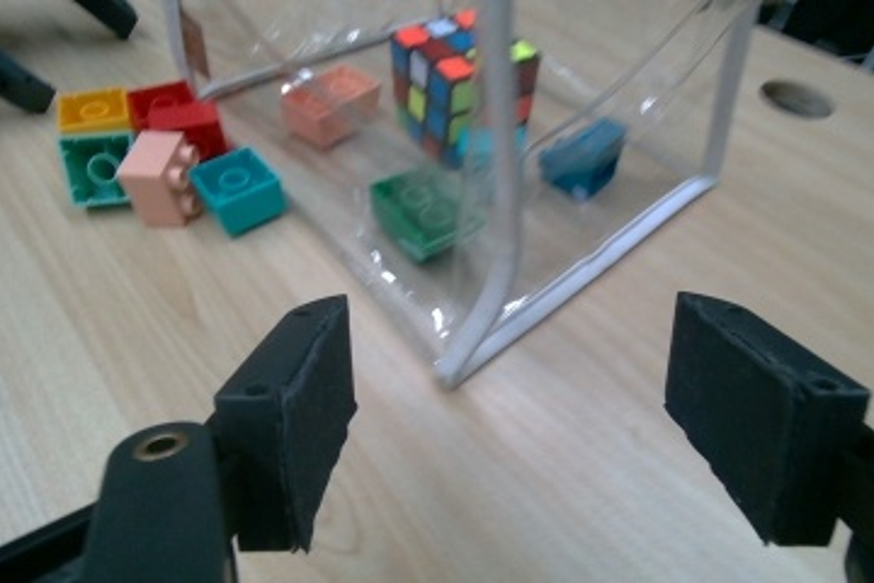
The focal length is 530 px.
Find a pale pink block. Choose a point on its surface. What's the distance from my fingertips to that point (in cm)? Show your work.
Where the fingertips would meet: pixel (507, 332), depth ≈ 11.2 cm
Pale pink block: pixel (161, 159), depth ≈ 23.4 cm
Ahead = object depth - fingertip depth = 23.4 - 11.2 = 12.2 cm
Right of the fingertips ≈ -14.4 cm
Down from the fingertips ≈ -6.8 cm
Straight-line distance = √(ahead² + right² + down²) = √(12.2² + (-14.4)² + (-6.8)²) = 20.1 cm
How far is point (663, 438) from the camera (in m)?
0.201
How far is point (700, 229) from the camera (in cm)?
27.5
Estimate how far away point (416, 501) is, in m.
0.181
